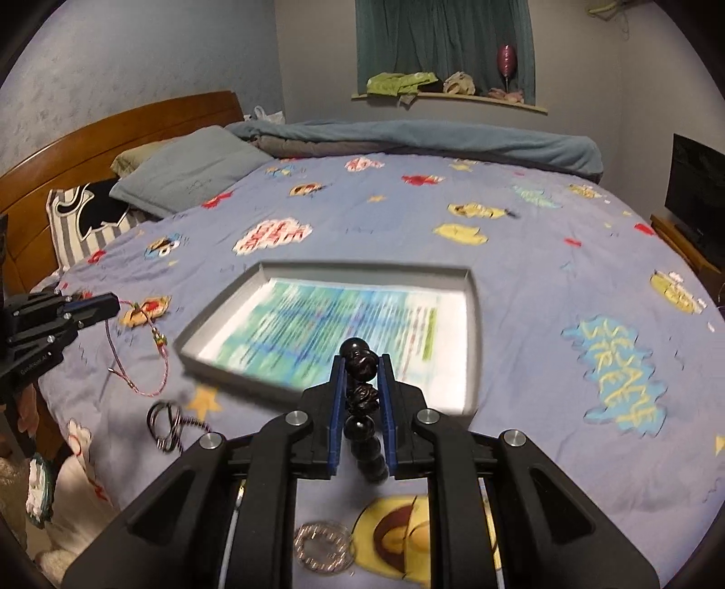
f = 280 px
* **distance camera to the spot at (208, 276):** 43.5 cm.
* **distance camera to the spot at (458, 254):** 39.8 cm.
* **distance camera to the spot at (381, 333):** 28.5 cm.
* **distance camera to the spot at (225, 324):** 32.4 cm.
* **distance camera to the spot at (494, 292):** 31.6 cm.
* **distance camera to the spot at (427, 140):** 102.4 cm.
